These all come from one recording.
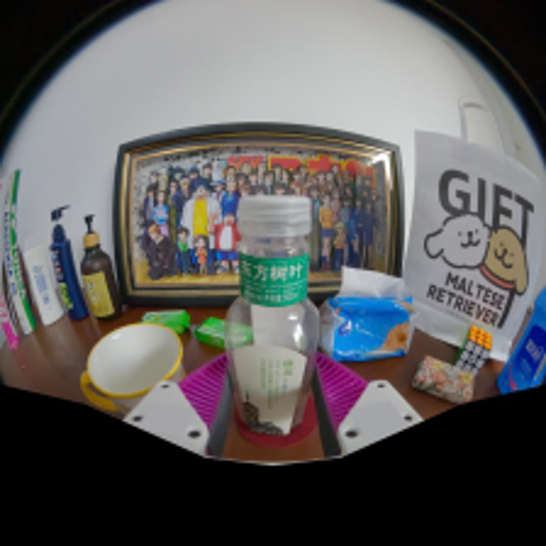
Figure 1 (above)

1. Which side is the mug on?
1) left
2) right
1) left
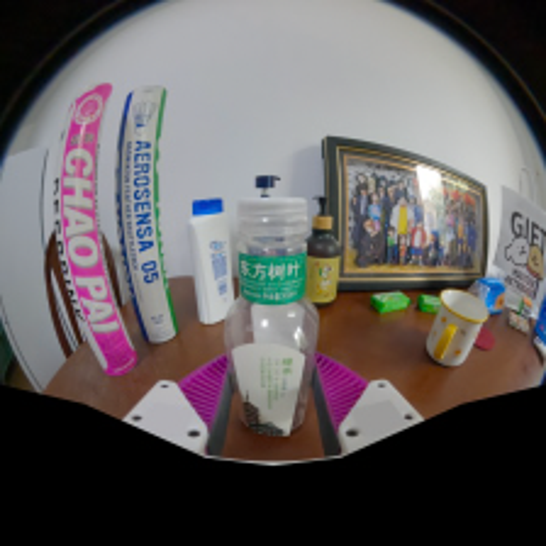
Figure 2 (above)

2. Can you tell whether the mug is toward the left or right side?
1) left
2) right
2) right
